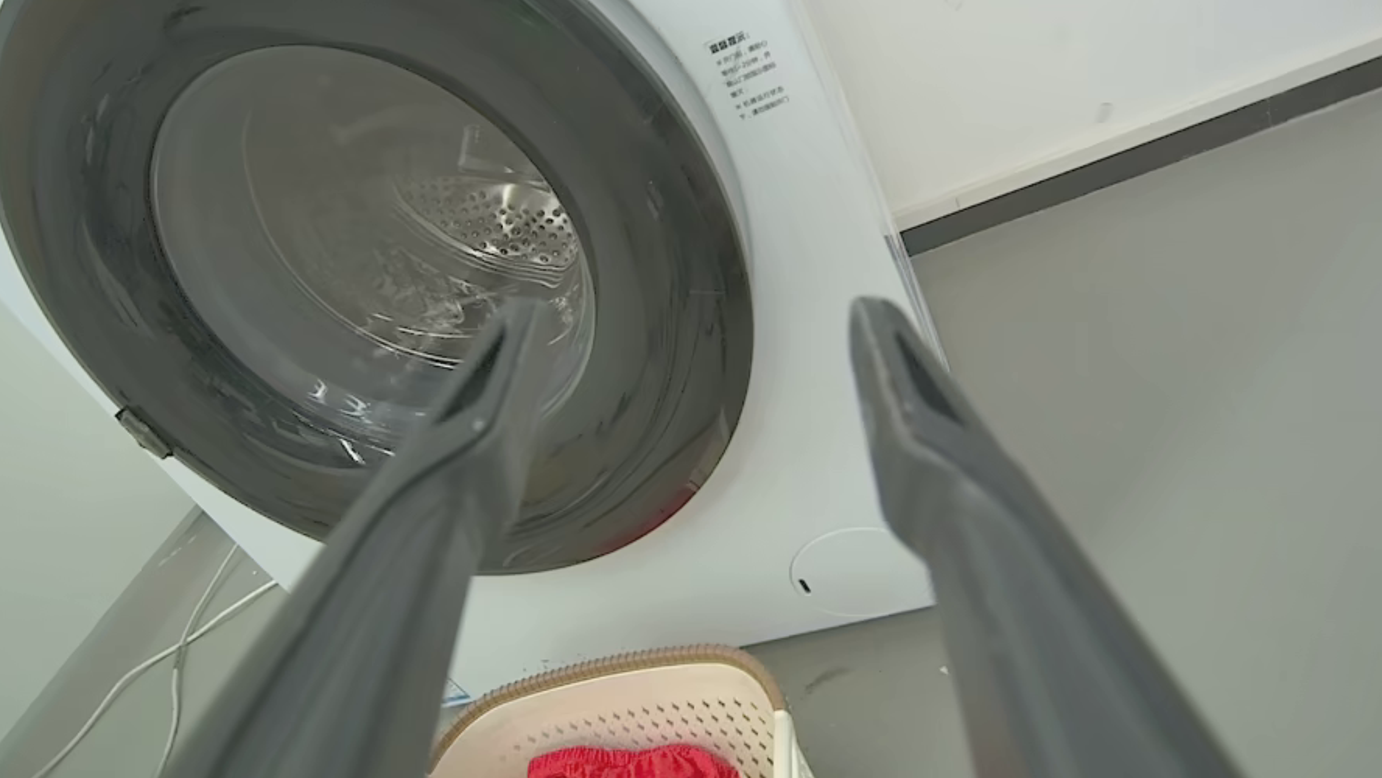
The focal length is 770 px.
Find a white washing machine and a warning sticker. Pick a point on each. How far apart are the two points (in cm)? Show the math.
White washing machine: pixel (285, 14), depth ≈ 39.9 cm
Warning sticker: pixel (741, 53), depth ≈ 42.2 cm
Gap in the image plane ≈ 23.9 cm
Depth gap = 42.2 - 39.9 = 2.3 cm
Straight-line distance = √(gap in the image plane² + depth gap²) = √(23.9² + 2.3²) = 24.0 cm
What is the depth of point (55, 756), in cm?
110.8
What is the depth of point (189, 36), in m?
0.421
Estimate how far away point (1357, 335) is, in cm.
70.2
